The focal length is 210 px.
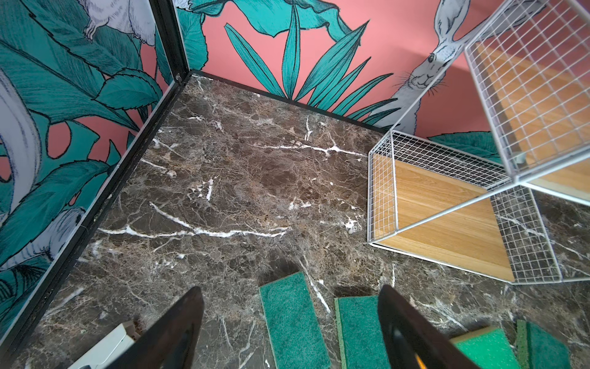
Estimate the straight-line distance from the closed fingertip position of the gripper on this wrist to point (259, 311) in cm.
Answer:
25.5

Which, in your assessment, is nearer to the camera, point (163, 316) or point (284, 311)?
point (163, 316)

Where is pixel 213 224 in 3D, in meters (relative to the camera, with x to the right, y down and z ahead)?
(-0.125, 0.072, 0.345)

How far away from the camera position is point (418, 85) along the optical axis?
1.477 feet

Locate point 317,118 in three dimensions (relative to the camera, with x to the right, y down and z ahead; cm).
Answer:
(6.8, -13.4, 49.7)

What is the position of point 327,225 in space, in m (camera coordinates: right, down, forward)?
(0.072, 0.083, 0.385)

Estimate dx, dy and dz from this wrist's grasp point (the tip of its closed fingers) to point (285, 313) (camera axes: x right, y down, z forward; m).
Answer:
(-0.003, 0.129, 0.201)

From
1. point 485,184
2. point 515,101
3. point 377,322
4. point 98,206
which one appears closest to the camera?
point 515,101

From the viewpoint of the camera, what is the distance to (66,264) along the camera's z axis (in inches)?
12.83

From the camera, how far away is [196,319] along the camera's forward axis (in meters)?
0.089

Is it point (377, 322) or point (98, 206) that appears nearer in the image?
point (377, 322)

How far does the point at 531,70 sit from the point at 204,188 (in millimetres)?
470

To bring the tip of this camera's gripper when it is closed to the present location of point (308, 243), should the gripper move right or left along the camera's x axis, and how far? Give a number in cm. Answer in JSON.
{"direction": "right", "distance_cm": 3.6}

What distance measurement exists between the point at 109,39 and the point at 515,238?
85.8 centimetres

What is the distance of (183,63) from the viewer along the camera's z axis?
1.619 feet

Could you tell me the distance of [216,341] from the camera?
28.1 centimetres

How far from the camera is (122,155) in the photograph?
412 mm

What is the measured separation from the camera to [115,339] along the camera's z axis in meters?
0.240

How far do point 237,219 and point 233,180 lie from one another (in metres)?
0.072

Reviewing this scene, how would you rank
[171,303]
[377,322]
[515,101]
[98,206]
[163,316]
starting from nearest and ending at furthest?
[163,316]
[515,101]
[171,303]
[377,322]
[98,206]

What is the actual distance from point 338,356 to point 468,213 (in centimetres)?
38.7

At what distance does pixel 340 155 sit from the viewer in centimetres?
46.2

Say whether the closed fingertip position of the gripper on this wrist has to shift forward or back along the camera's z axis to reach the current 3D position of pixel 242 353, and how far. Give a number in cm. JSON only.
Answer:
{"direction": "forward", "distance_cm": 18.8}

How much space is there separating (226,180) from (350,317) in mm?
291

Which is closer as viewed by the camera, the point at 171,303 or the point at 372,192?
the point at 171,303

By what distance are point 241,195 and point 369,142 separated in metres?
0.323

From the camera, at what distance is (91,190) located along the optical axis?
357 mm
